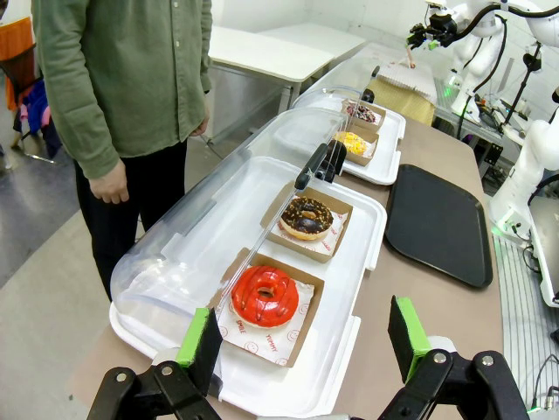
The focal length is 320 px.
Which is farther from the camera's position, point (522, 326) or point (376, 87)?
point (376, 87)

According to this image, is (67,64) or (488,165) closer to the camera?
(67,64)

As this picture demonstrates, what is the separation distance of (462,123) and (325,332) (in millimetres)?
1707

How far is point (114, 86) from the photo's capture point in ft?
1.740

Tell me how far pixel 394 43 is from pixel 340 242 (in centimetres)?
268.5

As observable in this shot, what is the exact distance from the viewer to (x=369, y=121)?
907mm

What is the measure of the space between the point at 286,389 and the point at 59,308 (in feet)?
4.109

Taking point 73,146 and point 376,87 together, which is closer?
point 73,146

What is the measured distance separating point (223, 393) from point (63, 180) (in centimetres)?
189.7

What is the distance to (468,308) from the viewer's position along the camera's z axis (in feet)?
1.605

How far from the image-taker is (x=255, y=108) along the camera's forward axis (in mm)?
2636

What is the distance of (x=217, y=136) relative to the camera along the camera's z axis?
227.4 cm

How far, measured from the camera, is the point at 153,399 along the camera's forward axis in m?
0.087

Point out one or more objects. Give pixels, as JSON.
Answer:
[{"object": "table", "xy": [417, 294]}]

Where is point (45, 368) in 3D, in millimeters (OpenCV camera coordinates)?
(-937, 617, 912)

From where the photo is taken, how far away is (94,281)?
124.9 cm

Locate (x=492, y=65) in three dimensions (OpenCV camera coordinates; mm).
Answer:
(1206, -846, 1365)

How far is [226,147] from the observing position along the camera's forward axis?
2.227 meters
